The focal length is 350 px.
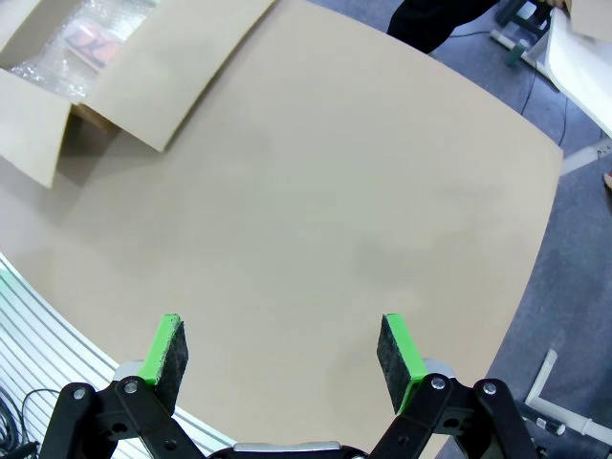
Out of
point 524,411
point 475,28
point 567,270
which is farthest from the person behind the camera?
point 475,28

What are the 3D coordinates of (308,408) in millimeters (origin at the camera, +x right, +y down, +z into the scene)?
(2, 207, 382)

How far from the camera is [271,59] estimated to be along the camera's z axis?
0.446 m

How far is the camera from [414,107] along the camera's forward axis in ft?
1.451

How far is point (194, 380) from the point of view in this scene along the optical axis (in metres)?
0.385

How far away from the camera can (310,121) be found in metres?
0.436

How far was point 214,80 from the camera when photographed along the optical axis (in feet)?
1.462

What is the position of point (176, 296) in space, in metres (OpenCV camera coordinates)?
(-0.159, 0.074, 0.400)

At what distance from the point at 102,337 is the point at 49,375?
0.130m

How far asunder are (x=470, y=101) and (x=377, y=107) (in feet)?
0.492

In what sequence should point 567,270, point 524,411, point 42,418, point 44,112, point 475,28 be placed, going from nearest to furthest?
1. point 44,112
2. point 42,418
3. point 524,411
4. point 567,270
5. point 475,28

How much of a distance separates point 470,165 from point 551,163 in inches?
6.19

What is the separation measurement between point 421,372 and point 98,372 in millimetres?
441

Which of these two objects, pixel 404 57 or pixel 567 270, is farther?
pixel 567 270

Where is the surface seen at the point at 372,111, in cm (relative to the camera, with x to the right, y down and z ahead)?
(8.8, -16.8, 44.0)

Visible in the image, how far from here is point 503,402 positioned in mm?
92

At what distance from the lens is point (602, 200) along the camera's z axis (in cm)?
129.7

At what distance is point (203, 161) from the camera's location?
0.425 metres

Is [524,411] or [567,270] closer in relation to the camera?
[524,411]

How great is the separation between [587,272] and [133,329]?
1.752m

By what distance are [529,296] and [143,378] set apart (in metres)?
1.497

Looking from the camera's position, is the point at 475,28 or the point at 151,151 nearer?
the point at 151,151

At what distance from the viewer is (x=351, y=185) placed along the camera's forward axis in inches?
16.67
